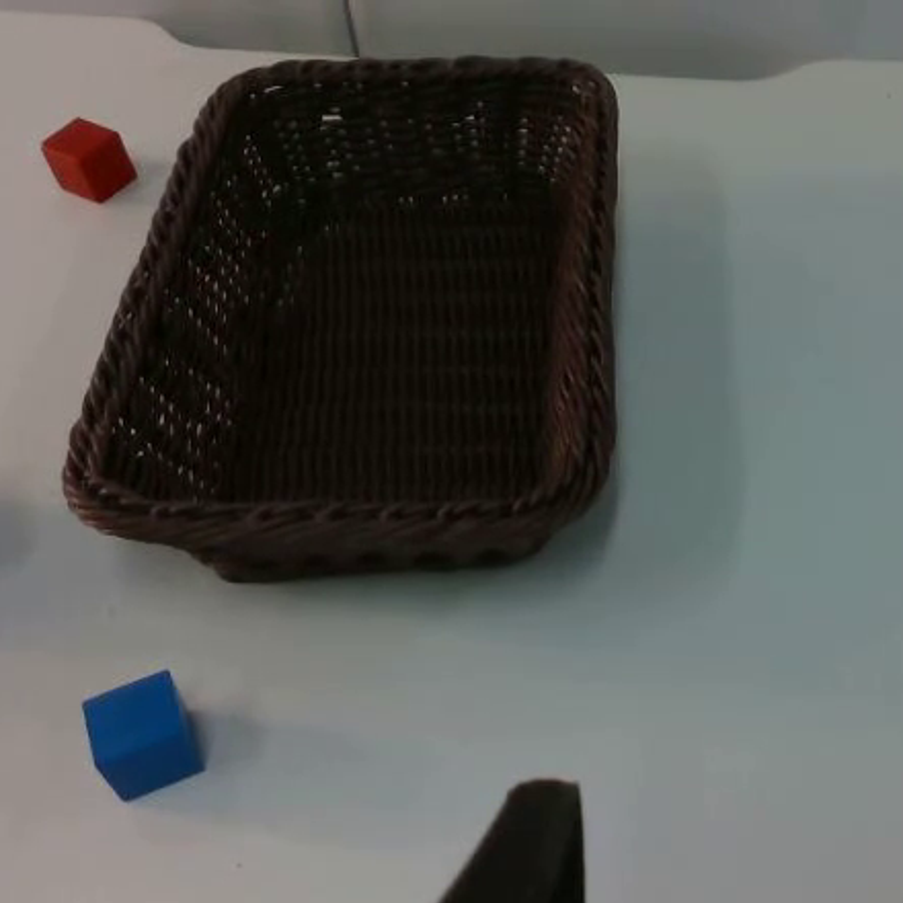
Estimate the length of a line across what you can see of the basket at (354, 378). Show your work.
True size ≈ 18.9 cm
Endpoints: (115, 319), (610, 319)
Size in the image = 610 − 115 = 495 px
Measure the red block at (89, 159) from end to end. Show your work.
True size ≈ 4.0 cm
Endpoints: (57, 181), (120, 139)
Size in the image = √((120 − 57)² + (181 − 139)²) = 76 px
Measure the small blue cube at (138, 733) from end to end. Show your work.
True size ≈ 3.6 cm
Endpoints: (121, 688), (159, 786)
Size in the image = √((159 − 121)² + (786 − 688)²) = 105 px
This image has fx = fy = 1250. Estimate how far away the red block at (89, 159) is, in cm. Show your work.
Depth = focal length × true size ÷ size in the image = 1250 × 4.0 ÷ 76 = 65.8 cm
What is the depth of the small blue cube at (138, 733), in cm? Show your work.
Depth = focal length × true size ÷ size in the image = 1250 × 3.6 ÷ 105 = 42.9 cm
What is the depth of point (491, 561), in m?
0.49
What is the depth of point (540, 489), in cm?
43.5
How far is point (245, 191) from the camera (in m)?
0.58
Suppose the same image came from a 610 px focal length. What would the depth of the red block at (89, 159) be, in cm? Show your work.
Depth = focal length × true size ÷ size in the image = 610 × 4.0 ÷ 76 = 32.1 cm
